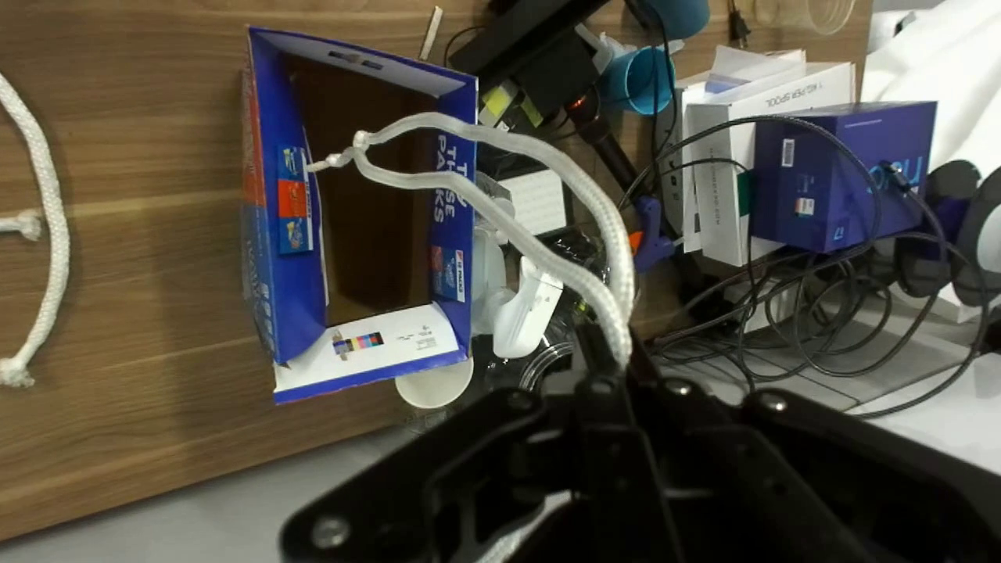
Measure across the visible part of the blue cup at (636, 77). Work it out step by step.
Real size ≈ 7.1 cm
Endpoints: (636, 50), (636, 112)
Size in pixels = 112 - 50 = 62 px
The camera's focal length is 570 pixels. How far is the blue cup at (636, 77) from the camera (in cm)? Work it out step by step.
Distance from the camera = focal length × real size / size in pixels = 570 × 7.1 / 62 = 65.3 cm
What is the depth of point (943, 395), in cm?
81.9
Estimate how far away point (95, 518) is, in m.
0.64
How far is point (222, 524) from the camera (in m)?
0.63
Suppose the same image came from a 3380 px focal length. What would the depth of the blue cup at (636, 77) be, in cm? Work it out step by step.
Distance from the camera = focal length × real size / size in pixels = 3380 × 7.1 / 62 = 387.1 cm
